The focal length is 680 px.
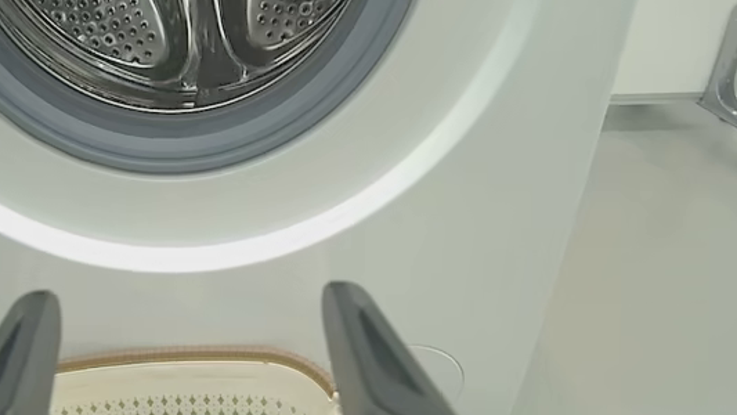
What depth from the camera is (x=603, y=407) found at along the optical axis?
78.6 centimetres

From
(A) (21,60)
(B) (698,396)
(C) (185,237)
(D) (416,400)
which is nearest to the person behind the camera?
(D) (416,400)

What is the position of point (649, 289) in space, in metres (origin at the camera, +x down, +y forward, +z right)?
(0.105, 0.976, 0.341)

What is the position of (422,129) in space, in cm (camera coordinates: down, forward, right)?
(-5.7, 53.1, 3.6)

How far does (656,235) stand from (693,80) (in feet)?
1.28

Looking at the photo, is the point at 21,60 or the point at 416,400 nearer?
the point at 416,400

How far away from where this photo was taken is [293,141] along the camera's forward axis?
522 millimetres

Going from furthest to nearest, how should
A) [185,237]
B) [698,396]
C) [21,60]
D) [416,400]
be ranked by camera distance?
[698,396]
[185,237]
[21,60]
[416,400]

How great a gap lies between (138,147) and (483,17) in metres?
0.26

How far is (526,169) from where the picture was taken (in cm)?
54.4

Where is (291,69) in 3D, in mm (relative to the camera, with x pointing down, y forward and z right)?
(-102, 511, -57)

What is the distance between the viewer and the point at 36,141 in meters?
0.47

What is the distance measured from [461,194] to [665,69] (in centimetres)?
91.1

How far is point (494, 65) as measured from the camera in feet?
1.67

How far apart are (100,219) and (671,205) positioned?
0.92 meters

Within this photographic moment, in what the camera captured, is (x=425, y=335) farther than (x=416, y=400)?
Yes

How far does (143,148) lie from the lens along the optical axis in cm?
49.2

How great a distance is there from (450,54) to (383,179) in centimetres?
10.2

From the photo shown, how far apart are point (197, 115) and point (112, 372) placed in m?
0.23

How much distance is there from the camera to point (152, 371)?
56.2 centimetres

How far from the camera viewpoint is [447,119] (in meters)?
0.53

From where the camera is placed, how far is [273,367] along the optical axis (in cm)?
57.9
